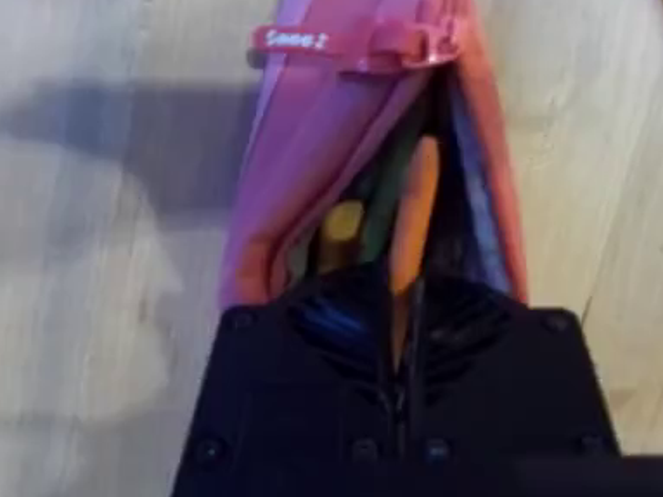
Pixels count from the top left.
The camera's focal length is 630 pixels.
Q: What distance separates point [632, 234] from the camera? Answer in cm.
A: ~30.9 centimeters
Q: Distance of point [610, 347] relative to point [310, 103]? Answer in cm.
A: ~21.7 centimeters
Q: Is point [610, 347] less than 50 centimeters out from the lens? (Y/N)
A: Y
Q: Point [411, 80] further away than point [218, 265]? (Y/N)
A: N
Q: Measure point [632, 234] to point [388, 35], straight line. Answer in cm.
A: ~19.8 centimeters
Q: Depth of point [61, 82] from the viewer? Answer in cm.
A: ~24.8 centimeters
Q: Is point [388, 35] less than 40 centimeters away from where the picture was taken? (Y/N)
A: Y
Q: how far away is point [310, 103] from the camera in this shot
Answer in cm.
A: ~20.8 centimeters
